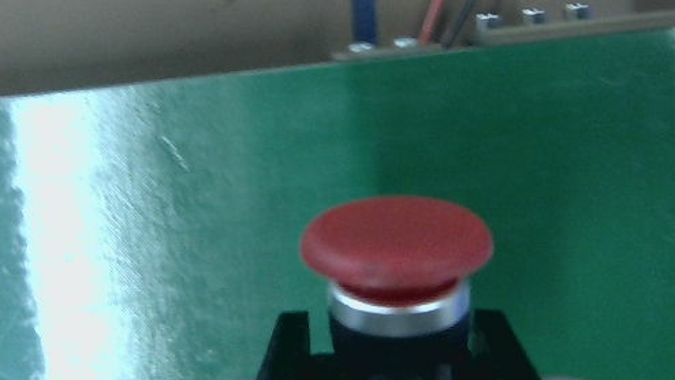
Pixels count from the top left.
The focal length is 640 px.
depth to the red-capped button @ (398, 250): 150 mm
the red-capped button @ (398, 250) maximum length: 47 mm
